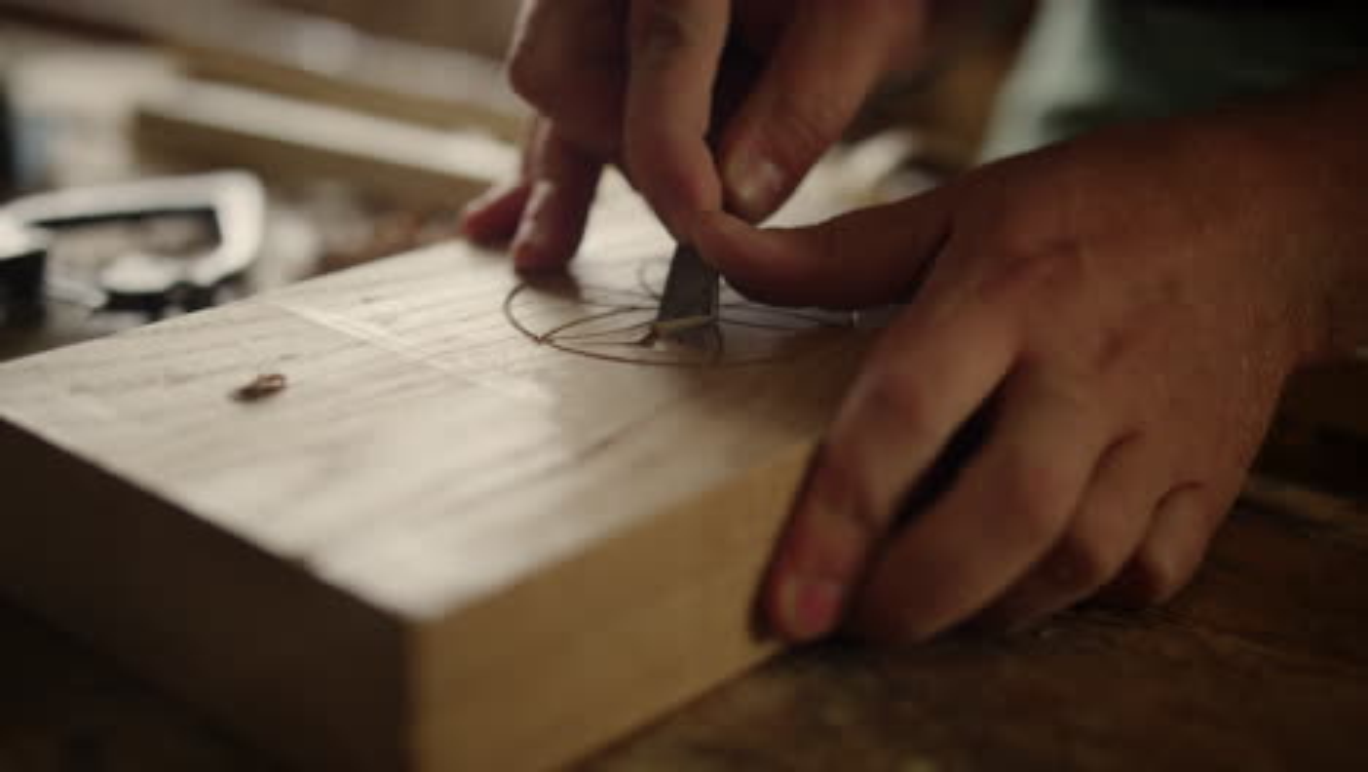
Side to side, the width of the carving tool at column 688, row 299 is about 0.014 m.
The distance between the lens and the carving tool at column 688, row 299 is 0.553 m.
